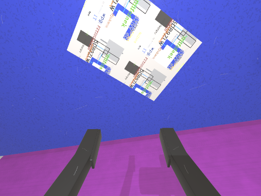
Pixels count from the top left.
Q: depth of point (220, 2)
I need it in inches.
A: 12 inches
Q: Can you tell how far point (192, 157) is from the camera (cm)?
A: 60 centimeters
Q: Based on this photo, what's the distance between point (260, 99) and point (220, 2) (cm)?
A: 33 centimeters
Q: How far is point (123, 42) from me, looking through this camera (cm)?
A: 36 centimeters
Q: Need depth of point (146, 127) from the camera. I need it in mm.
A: 494 millimeters
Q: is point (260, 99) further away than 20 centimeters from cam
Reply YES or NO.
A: YES
